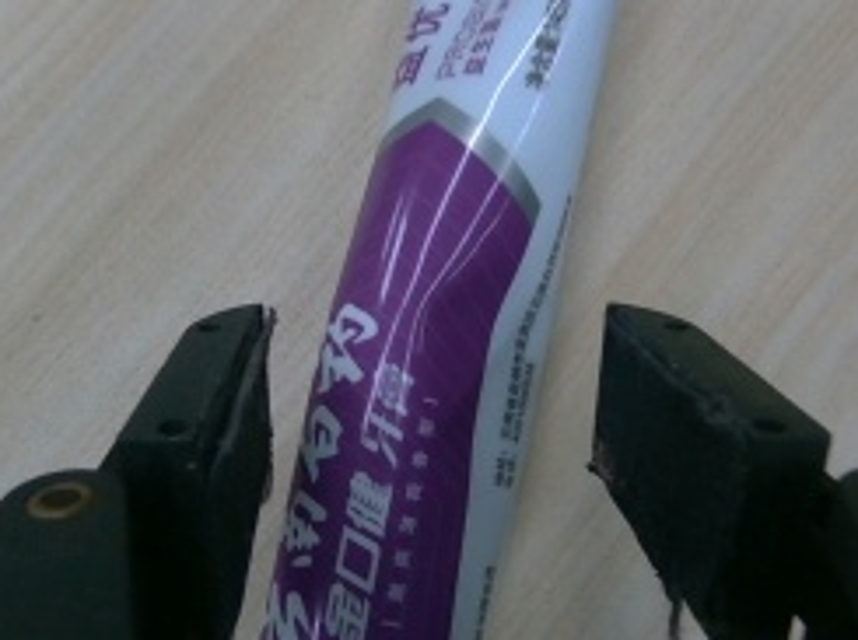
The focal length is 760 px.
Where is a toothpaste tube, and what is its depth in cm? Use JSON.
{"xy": [443, 299], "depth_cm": 10.4}
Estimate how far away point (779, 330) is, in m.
0.128
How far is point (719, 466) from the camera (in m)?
0.071
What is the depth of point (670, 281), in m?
0.131
